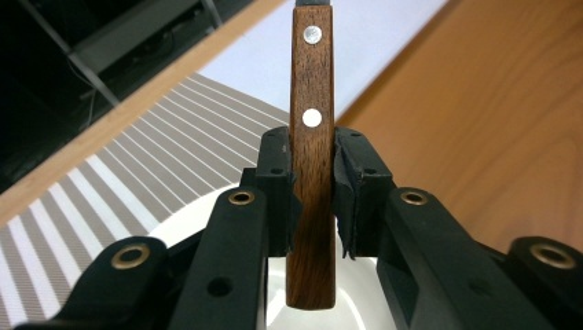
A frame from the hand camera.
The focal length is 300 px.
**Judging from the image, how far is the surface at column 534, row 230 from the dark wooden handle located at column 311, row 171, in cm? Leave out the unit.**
15.4

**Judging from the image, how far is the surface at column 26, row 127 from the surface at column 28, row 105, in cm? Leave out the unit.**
10.5

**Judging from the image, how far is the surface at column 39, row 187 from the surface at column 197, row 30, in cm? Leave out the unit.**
173.7

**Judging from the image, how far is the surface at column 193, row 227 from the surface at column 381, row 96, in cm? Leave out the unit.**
19.2

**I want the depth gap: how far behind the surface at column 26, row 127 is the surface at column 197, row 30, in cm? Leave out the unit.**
52.6

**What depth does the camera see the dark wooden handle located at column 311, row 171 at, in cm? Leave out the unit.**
10.2

